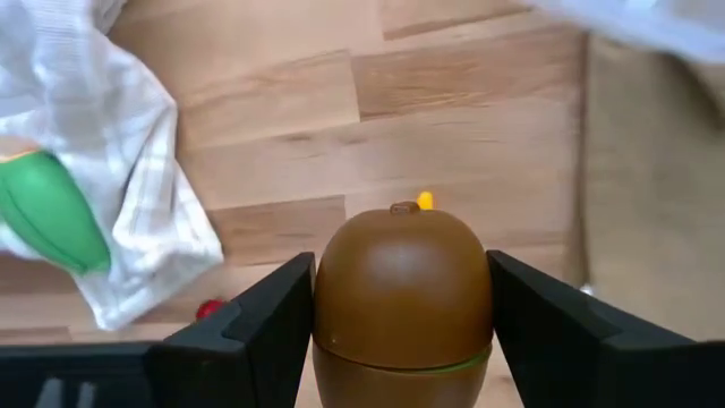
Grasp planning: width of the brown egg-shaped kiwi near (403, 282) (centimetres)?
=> roughly 4.4 cm
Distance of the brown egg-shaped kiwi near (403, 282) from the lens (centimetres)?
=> roughly 8.3 cm
